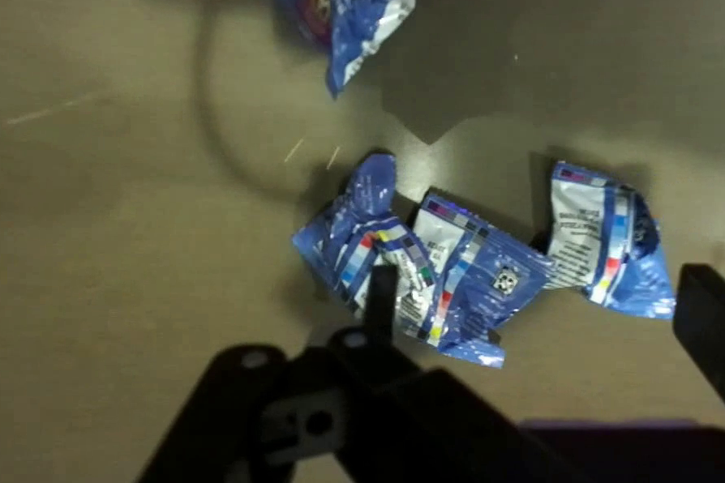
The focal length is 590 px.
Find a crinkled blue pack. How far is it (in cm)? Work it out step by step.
Position in the image: (603, 249)
Endpoints: (551, 237), (659, 242)
Apparent span = √((659 - 551)² + (242 - 237)²) = 108 px
True span ≈ 4.8 cm
Distance from the camera = focal length × true span / apparent span = 590 × 4.8 / 108 = 26.2 cm
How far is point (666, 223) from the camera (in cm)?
29.1
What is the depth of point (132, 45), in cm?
25.9
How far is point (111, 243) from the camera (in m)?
0.29
